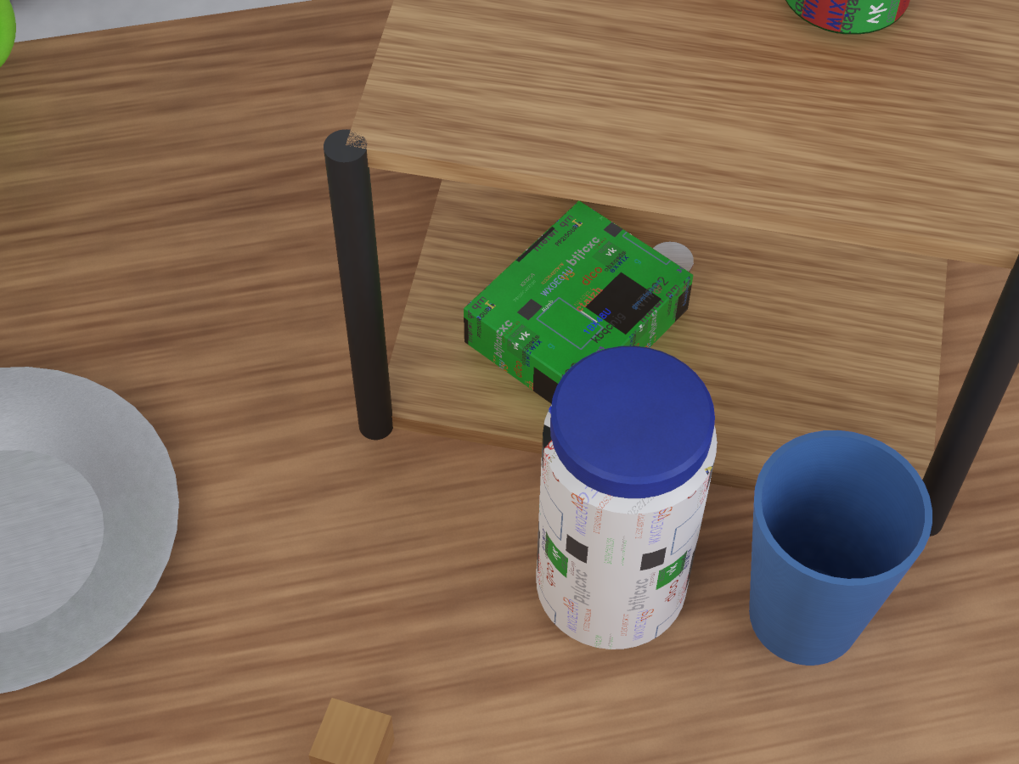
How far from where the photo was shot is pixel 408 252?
0.878m

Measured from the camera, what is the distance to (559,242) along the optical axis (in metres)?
0.831

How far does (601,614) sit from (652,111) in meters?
0.214

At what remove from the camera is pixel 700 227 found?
87.5cm

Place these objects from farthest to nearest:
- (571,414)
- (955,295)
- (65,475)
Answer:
(955,295)
(65,475)
(571,414)

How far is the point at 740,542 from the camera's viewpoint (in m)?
0.786

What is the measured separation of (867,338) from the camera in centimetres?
83.7

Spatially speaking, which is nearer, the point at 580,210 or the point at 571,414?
the point at 571,414

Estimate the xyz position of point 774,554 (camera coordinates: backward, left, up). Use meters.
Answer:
(-0.674, -0.106, -0.069)

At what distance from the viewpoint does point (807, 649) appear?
28.89 inches

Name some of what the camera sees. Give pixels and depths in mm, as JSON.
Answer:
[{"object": "box", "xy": [575, 300], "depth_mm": 812}]

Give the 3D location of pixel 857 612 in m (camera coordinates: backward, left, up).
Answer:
(-0.693, -0.143, -0.095)

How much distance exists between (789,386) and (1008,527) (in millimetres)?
122

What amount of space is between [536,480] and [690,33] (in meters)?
0.231

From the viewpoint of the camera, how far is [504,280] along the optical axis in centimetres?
81.8

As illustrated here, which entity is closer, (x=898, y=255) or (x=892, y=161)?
(x=892, y=161)

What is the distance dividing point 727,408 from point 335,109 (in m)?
0.285

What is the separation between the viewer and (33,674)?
28.61 inches
